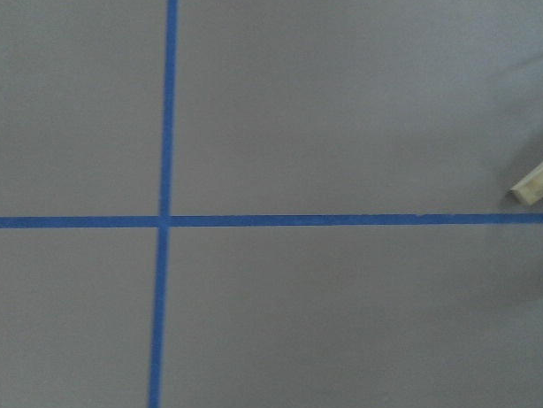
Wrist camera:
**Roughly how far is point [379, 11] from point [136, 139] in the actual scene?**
0.262 m

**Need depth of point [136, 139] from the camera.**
0.370 m

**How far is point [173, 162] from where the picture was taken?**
0.371 m

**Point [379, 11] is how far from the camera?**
0.398 m

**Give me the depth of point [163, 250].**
0.365 m

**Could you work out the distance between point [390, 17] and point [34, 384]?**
0.464 m

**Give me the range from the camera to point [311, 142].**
0.383 m

